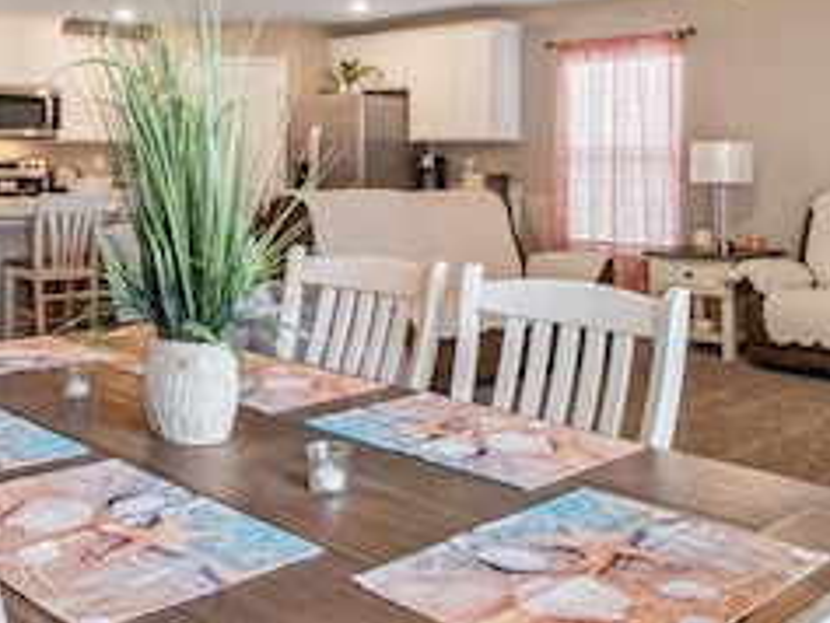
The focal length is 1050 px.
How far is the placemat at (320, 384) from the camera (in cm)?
201.8
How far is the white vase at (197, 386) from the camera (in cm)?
163.9
